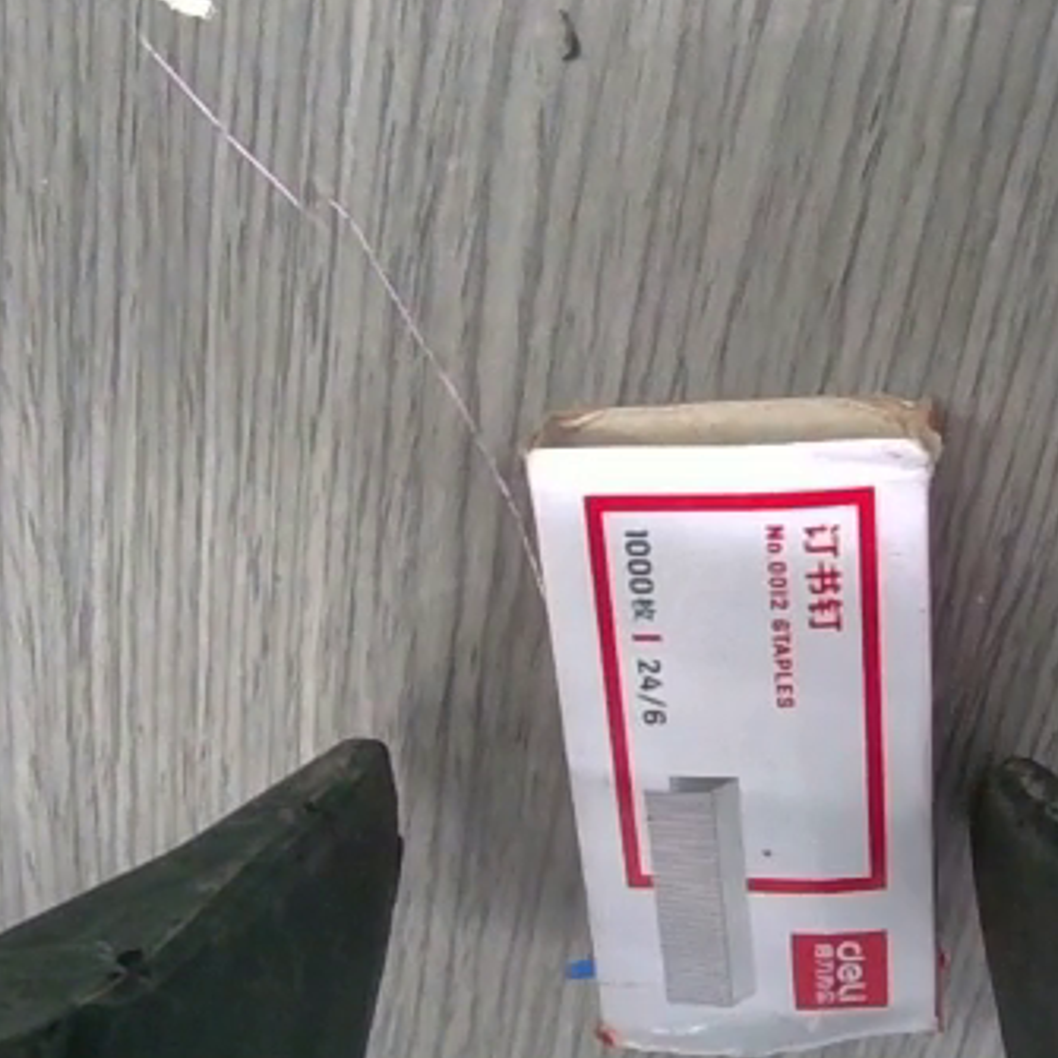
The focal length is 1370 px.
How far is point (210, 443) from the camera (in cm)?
14.5
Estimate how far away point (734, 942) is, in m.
0.142
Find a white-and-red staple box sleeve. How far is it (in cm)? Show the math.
Location: (743, 664)
Edge pixels: (564, 738), (930, 720)
Apparent size = √((930 − 564)² + (738 − 720)²) = 366 px
Real size ≈ 3.6 cm
Depth = focal length × real size ÷ apparent size = 1370 × 3.6 ÷ 366 = 13.5 cm
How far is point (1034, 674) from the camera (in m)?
0.145
